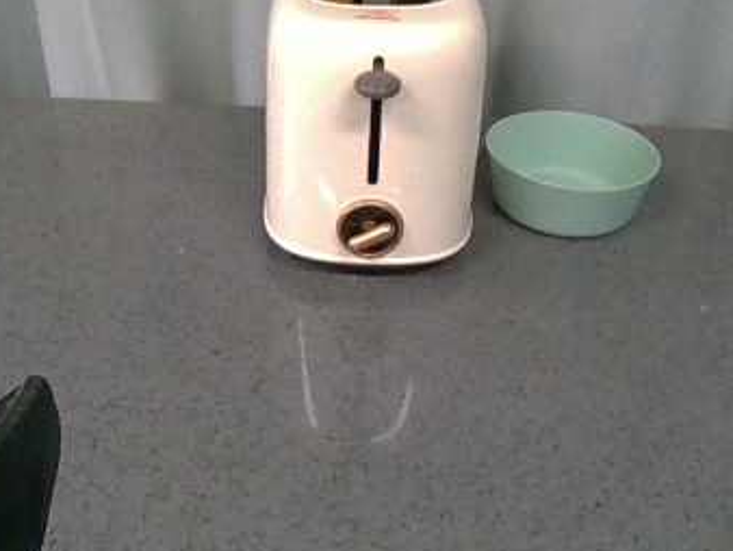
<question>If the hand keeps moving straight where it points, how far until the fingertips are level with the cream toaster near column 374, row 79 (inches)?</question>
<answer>14.4</answer>
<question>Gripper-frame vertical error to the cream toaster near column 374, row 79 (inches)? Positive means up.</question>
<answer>-3.6</answer>
